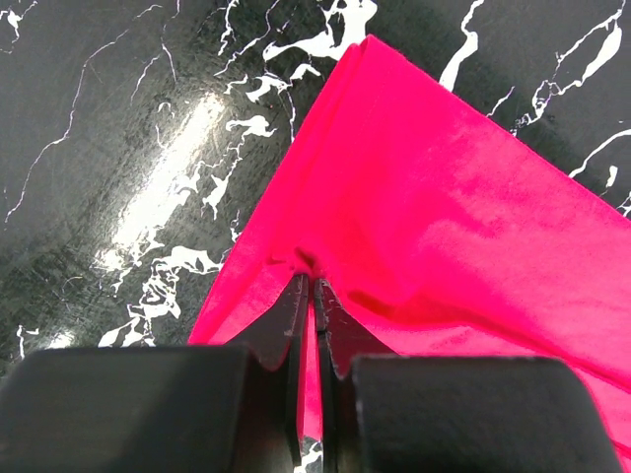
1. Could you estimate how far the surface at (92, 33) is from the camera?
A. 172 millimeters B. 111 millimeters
A
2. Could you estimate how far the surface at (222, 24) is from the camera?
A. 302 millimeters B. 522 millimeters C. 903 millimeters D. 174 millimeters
D
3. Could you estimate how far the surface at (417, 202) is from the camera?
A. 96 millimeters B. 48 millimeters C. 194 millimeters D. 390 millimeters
C
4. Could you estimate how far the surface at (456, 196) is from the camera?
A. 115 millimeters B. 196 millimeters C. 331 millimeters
B
